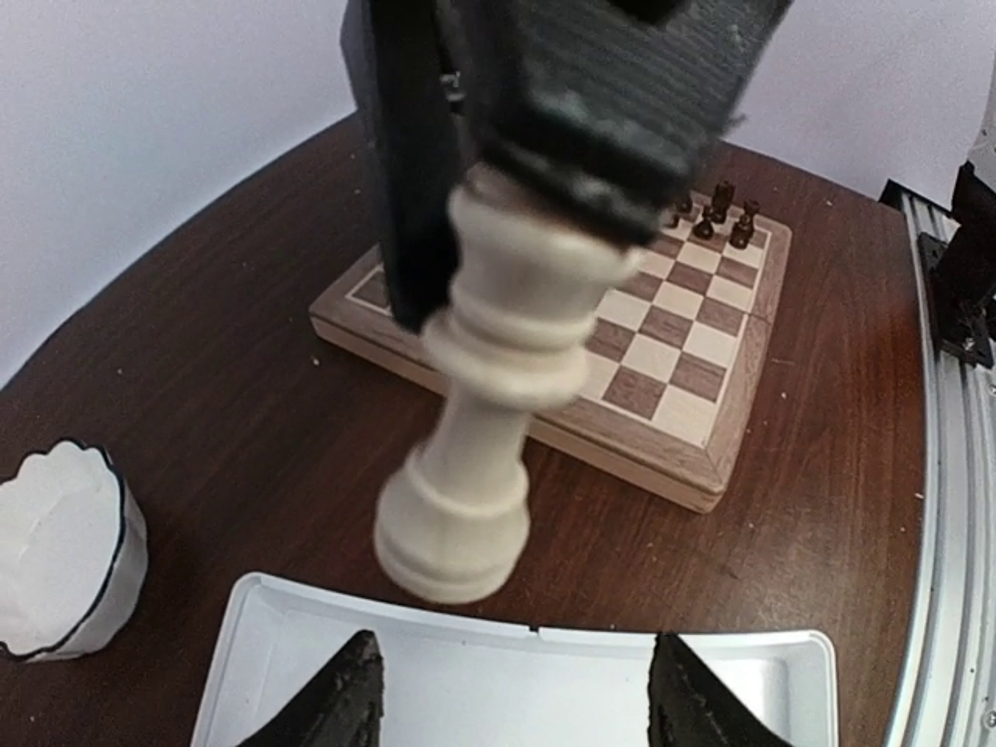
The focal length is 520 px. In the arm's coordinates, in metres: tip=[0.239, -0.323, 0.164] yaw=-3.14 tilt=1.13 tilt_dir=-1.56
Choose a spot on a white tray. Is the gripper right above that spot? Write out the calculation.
White tray: pixel (478, 683)
Going straight down, the gripper lands at: (517, 660)
Gap right in the image ~ -0.020 m
Gap up in the image ~ 0.015 m (as if seen from straight overhead; perspective puts the point's pixel below the landing spot)
Image right, in the arm's axes = (cos(yaw), sin(yaw)) = (cos(-3.14), sin(-3.14)) = (-1.000, -0.002)
Image up, in the arm's axes = (-sin(yaw), cos(yaw)) = (0.002, -1.000)
Move = gap right * image right + gap up * image up = -0.020 * (-1.000, -0.002) + 0.015 * (0.002, -1.000) = (0.020, -0.015) m
Goal = tip + move = (0.239, -0.323) + (0.020, -0.015) = (0.259, -0.338) m
Length of the move = sqrt(0.020**2 + (-0.015)**2) = 0.025 m
Lined up (within 0.02 m)? 0.025 >= 0.02, so no
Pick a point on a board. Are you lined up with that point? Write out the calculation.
Board: pixel (659, 416)
Going straight down, the gripper lands at: (517, 660)
Gap right in the image ~ 0.076 m
Gap up in the image ~ 0.152 m
Image right, in the arm's axes = (cos(yaw), sin(yaw)) = (cos(-3.14), sin(-3.14)) = (-1.000, -0.002)
Image up, in the arm's axes = (-sin(yaw), cos(yaw)) = (0.002, -1.000)
Move = gap right * image right + gap up * image up = 0.076 * (-1.000, -0.002) + 0.152 * (0.002, -1.000) = (-0.076, -0.152) m
Goal = tip + move = (0.239, -0.323) + (-0.076, -0.152) = (0.163, -0.475) m
Length of the move = sqrt((-0.076)**2 + (-0.152)**2) = 0.170 m
Lined up (within 0.02 m)? 0.170 >= 0.02, so no
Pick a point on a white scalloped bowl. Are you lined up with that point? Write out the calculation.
White scalloped bowl: pixel (73, 561)
Going straight down, the gripper lands at: (517, 660)
Gap right in the image ~ -0.277 m
Gap up in the image ~ 0.047 m
Image right, in the arm's axes = (cos(yaw), sin(yaw)) = (cos(-3.14), sin(-3.14)) = (-1.000, -0.002)
Image up, in the arm's axes = (-sin(yaw), cos(yaw)) = (0.002, -1.000)
Move = gap right * image right + gap up * image up = -0.277 * (-1.000, -0.002) + 0.047 * (0.002, -1.000) = (0.277, -0.046) m
Goal = tip + move = (0.239, -0.323) + (0.277, -0.046) = (0.516, -0.369) m
Length of the move = sqrt(0.277**2 + (-0.046)**2) = 0.281 m
Lined up (within 0.02 m)? 0.281 >= 0.02, so no
